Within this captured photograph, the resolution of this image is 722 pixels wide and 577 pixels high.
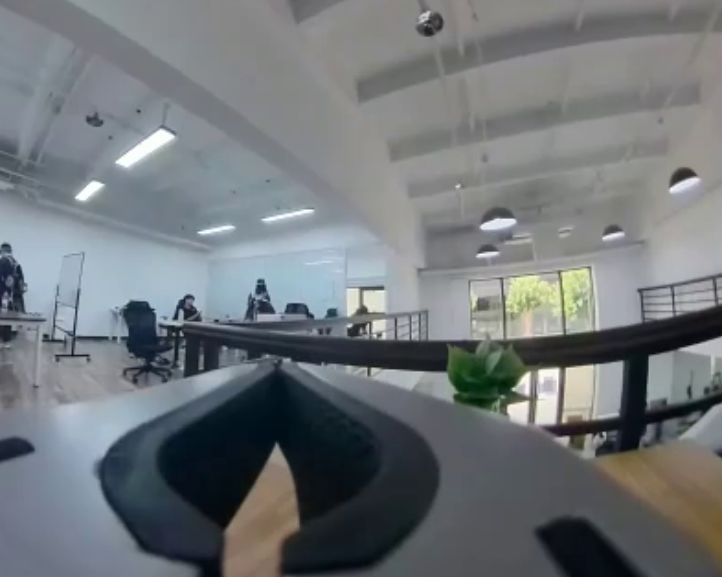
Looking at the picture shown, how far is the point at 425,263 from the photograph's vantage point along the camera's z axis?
671.8 cm

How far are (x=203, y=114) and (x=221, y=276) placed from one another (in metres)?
5.267

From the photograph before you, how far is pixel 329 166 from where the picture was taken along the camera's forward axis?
2218 millimetres

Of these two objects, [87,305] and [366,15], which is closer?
[366,15]

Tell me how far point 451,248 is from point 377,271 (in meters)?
2.056

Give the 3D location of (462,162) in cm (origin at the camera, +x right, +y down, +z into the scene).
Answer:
(186.8, -210.2, 466.6)

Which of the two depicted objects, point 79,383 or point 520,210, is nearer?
point 79,383

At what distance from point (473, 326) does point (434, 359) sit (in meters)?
6.256

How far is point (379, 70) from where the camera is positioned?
8.790 ft

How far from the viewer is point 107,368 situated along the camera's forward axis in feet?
9.339

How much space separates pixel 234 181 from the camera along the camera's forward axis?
474.4 centimetres

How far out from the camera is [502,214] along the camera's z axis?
3612mm

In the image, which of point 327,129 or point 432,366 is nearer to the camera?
point 432,366

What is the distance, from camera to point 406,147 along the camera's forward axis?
4189 mm

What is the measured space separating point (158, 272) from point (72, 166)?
10.669ft

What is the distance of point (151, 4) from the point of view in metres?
0.578

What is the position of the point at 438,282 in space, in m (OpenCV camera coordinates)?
(1.794, -0.124, 6.725)

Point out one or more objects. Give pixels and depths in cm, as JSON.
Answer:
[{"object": "potted plant", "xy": [485, 370], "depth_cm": 46.2}]
